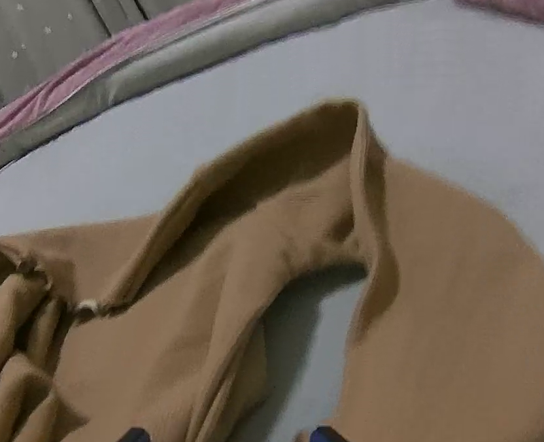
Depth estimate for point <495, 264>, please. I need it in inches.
8.6 in.
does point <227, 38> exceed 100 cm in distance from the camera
No.
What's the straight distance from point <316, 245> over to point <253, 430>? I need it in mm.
116 mm.
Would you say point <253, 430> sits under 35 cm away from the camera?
Yes.
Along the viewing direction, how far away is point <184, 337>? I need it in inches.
9.6 in.
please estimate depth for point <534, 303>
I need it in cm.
19.3 cm.
